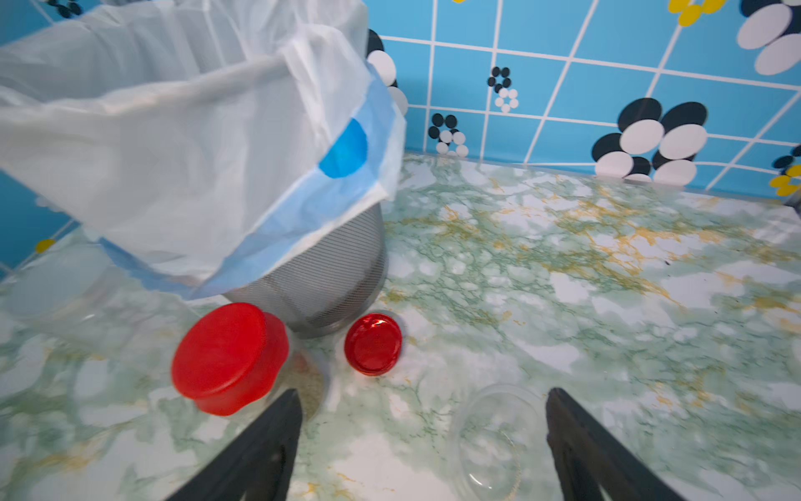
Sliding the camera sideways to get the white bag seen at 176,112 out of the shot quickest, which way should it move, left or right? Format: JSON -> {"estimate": "right"}
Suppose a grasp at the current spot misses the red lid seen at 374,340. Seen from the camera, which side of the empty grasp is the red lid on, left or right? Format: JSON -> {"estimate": "left"}
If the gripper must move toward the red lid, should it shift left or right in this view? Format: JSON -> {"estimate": "left"}
